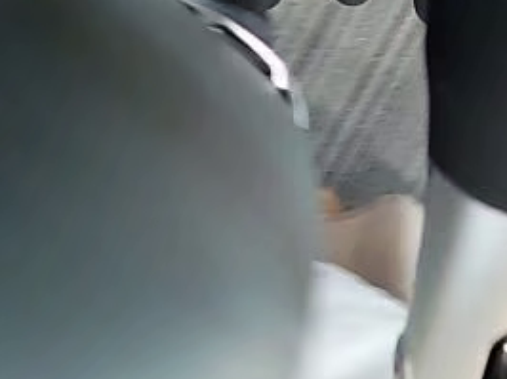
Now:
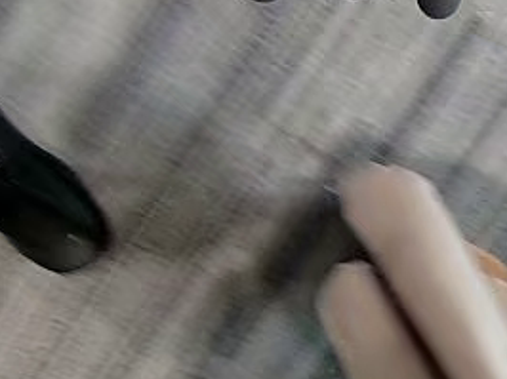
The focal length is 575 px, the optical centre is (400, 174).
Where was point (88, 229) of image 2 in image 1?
out of view
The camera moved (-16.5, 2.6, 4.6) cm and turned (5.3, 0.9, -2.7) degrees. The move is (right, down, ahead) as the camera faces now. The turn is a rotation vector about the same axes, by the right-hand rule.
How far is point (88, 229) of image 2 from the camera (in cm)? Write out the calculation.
Same point in image 1: out of view, so can't triangulate
Depth by eye ≈ 55.1 cm
